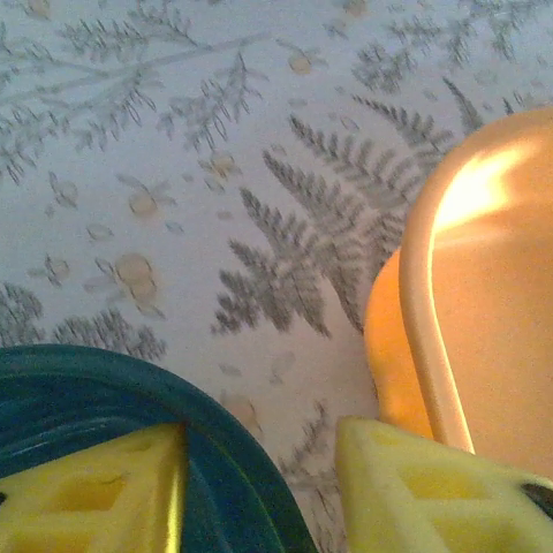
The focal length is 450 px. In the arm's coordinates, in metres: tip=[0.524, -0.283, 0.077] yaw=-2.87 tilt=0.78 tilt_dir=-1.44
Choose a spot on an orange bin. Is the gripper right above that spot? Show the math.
Orange bin: pixel (492, 331)
Spot straight below the gripper: (239, 436)
Offset right in the image ≈ 0.090 m
Offset up in the image ≈ 0.034 m
Image right, in the arm's axes = (cos(yaw), sin(yaw)) = (cos(-2.87), sin(-2.87)) = (-0.963, -0.268)
Image up, in the arm's axes = (-sin(yaw), cos(yaw)) = (0.268, -0.963)
Move = offset right · image right + offset up · image up = 0.090 · (-0.963, -0.268) + 0.034 · (0.268, -0.963) = (-0.078, -0.057) m
Goal = tip + move = (0.524, -0.283) + (-0.078, -0.057) = (0.446, -0.340) m
Length of the move = √((-0.078)² + (-0.057)²) = 0.097 m
Lined up (within 0.02 m)? 0.097 ≥ 0.02, so no
